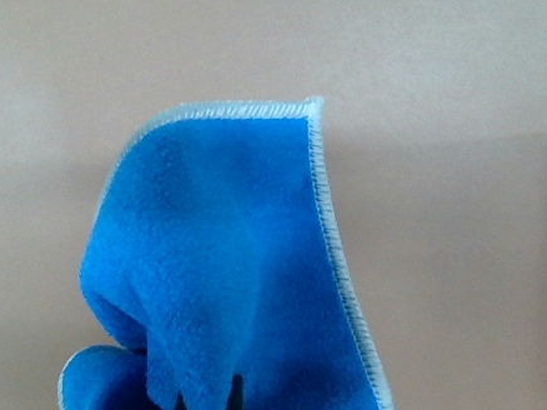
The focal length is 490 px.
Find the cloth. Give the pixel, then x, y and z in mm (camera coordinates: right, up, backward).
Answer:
(224, 281), at (-16, -24, -152)

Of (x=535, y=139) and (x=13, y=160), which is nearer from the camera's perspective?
(x=535, y=139)

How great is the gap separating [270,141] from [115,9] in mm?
274

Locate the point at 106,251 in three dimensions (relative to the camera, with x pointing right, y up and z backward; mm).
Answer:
(-55, -16, -156)

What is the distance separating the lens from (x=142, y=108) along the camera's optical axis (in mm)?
386

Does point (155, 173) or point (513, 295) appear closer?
point (155, 173)

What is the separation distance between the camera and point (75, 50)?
0.384 meters

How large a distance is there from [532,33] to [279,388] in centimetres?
31.0

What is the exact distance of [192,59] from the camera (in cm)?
37.4

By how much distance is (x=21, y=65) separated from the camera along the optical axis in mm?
392

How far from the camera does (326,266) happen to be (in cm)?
17.0

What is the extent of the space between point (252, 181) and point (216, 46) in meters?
0.235

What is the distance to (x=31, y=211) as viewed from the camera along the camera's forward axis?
41.6 centimetres

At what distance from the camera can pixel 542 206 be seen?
1.192 ft

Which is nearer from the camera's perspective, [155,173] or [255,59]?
[155,173]

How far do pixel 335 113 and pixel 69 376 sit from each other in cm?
26.3

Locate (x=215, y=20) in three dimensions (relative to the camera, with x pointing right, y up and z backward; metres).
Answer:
(-0.044, 0.139, -0.366)

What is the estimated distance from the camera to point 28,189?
1.354 feet
